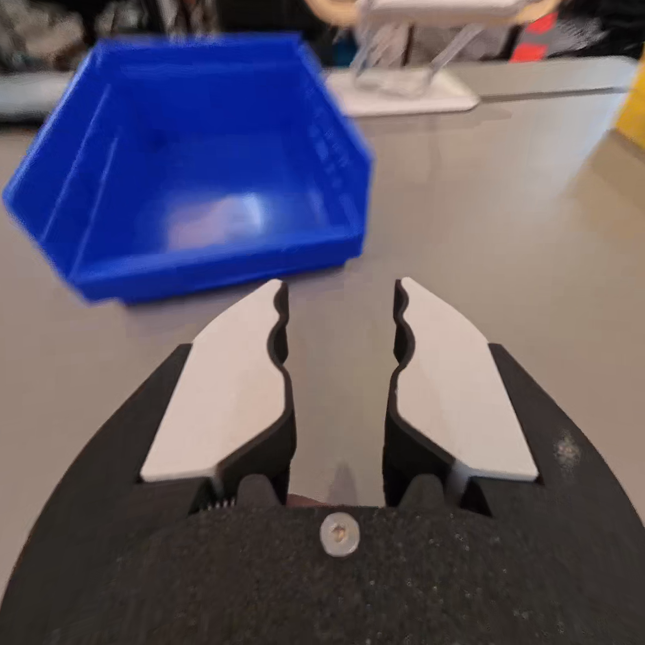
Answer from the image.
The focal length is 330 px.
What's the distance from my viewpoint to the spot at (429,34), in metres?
The spot at (429,34) has a depth from the camera of 3.027 m.
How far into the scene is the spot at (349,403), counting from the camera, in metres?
Looking through the camera, the spot at (349,403) is about 0.220 m away.
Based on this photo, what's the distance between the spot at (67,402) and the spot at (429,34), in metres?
The distance from the spot at (67,402) to the spot at (429,34) is 4.216 m.
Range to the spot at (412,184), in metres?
The spot at (412,184) appears at a camera distance of 0.366 m.
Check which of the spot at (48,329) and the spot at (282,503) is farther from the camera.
Checking the spot at (48,329) against the spot at (282,503), the farther from the camera turns out to be the spot at (48,329).
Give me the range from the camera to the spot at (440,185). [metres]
The spot at (440,185) appears at a camera distance of 0.365 m.
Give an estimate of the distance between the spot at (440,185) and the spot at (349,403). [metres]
A string stretched from the spot at (440,185) to the spot at (349,403) would measure 0.285 m.
